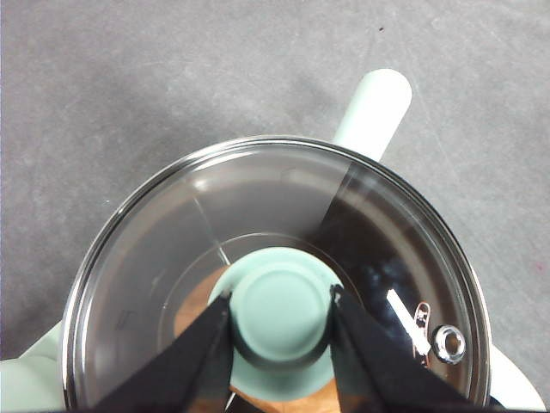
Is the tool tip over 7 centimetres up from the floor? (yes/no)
yes
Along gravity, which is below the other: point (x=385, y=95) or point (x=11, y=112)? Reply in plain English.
It's point (x=11, y=112).
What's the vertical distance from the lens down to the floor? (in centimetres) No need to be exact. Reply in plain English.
It's 30 centimetres up.
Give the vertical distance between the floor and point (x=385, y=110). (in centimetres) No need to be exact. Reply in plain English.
It's 12 centimetres up.
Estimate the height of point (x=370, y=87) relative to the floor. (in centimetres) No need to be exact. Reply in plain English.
Its height is 12 centimetres.
